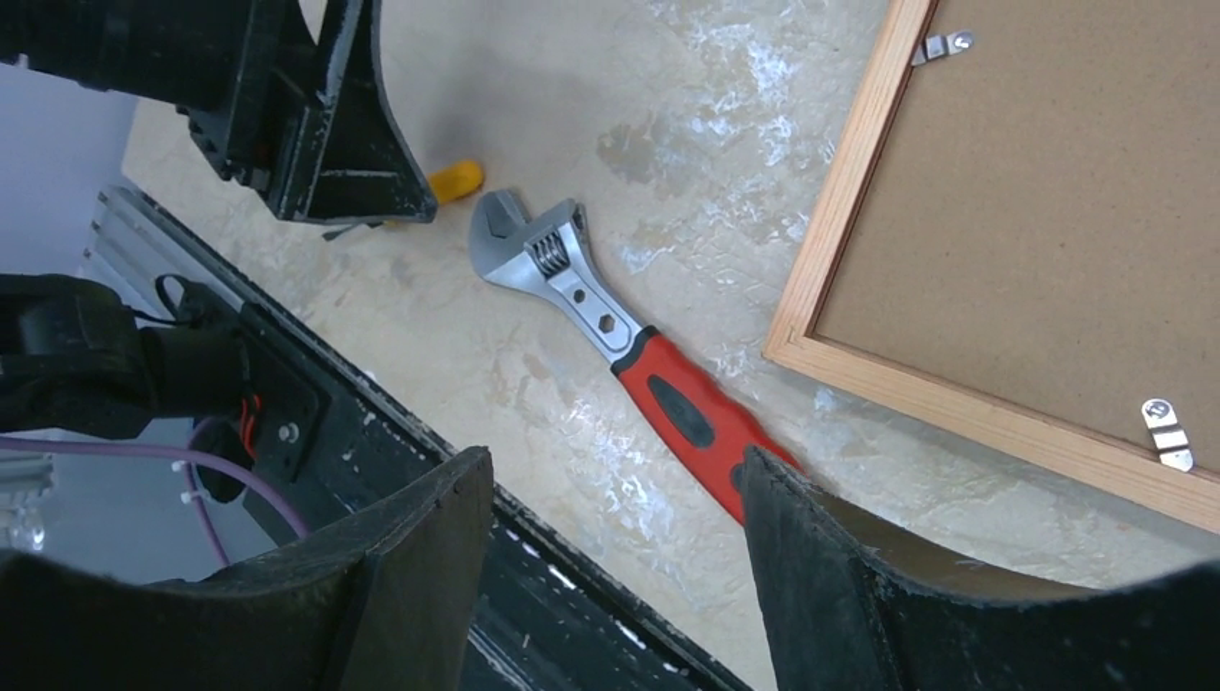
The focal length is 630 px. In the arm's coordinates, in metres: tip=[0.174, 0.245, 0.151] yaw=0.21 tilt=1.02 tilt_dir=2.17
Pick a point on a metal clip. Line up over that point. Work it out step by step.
Metal clip: pixel (1163, 423)
Spot straight below the gripper: (781, 443)
Error right in the picture ≈ 0.124 m
Error up in the picture ≈ 0.008 m
Picture right, in the arm's axes = (cos(yaw), sin(yaw)) = (cos(0.21), sin(0.21)) = (0.978, 0.208)
Picture up, in the arm's axes = (-sin(yaw), cos(yaw)) = (-0.208, 0.978)
Move = error right * picture right + error up * picture up = 0.124 * (0.978, 0.208) + 0.008 * (-0.208, 0.978) = (0.120, 0.034) m
Goal = tip + move = (0.174, 0.245) + (0.120, 0.034) = (0.294, 0.279) m
Distance to move = sqrt(0.120^2 + 0.034^2) = 0.125 m
Already lined up (within 0.02 m)? 0.125 >= 0.02, so no
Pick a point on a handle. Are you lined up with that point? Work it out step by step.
Handle: pixel (705, 425)
Spot straight below the gripper: (781, 443)
Error right in the picture ≈ -0.026 m
Error up in the picture ≈ 0.007 m
Picture right, in the arm's axes = (cos(yaw), sin(yaw)) = (cos(0.21), sin(0.21)) = (0.978, 0.208)
Picture up, in the arm's axes = (-sin(yaw), cos(yaw)) = (-0.208, 0.978)
Move = error right * picture right + error up * picture up = -0.026 * (0.978, 0.208) + 0.007 * (-0.208, 0.978) = (-0.027, 0.001) m
Goal = tip + move = (0.174, 0.245) + (-0.027, 0.001) = (0.147, 0.246) m
Distance to move = sqrt((-0.027)^2 + 0.001^2) = 0.027 m
Lined up (within 0.02 m)? 0.027 >= 0.02, so no
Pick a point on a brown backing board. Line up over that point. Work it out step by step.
Brown backing board: pixel (921, 344)
Spot straight below the gripper: (781, 443)
Error right in the picture ≈ 0.057 m
Error up in the picture ≈ 0.037 m
Picture right, in the arm's axes = (cos(yaw), sin(yaw)) = (cos(0.21), sin(0.21)) = (0.978, 0.208)
Picture up, in the arm's axes = (-sin(yaw), cos(yaw)) = (-0.208, 0.978)
Move = error right * picture right + error up * picture up = 0.057 * (0.978, 0.208) + 0.037 * (-0.208, 0.978) = (0.048, 0.048) m
Goal = tip + move = (0.174, 0.245) + (0.048, 0.048) = (0.222, 0.293) m
Distance to move = sqrt(0.048^2 + 0.048^2) = 0.068 m
Already lined up (within 0.02 m)? 0.068 >= 0.02, so no
